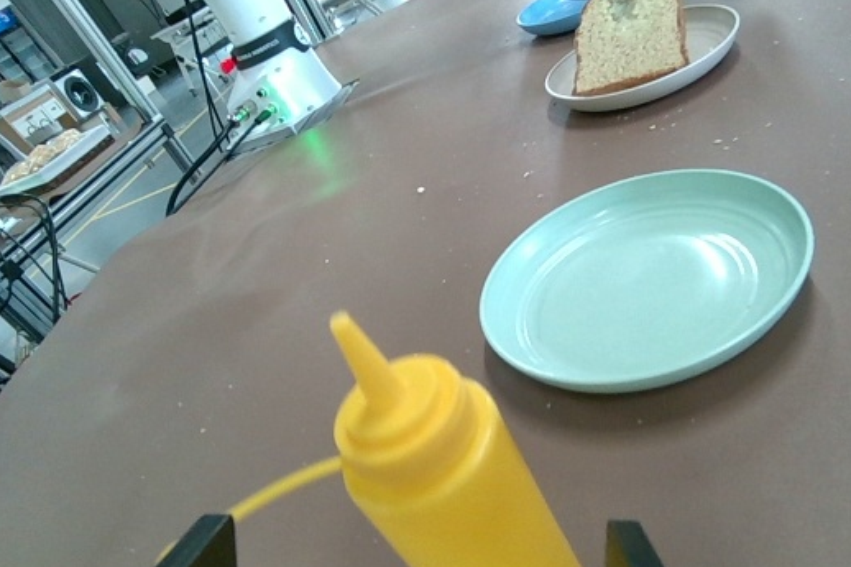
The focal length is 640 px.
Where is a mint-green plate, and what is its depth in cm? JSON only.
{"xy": [656, 275], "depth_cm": 40.0}
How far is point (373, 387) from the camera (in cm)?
16.5
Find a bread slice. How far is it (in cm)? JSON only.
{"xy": [631, 43], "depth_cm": 63.0}
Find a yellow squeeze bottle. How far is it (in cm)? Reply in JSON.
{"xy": [437, 472], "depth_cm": 16.2}
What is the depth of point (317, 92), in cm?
109.6
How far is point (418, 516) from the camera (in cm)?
16.6
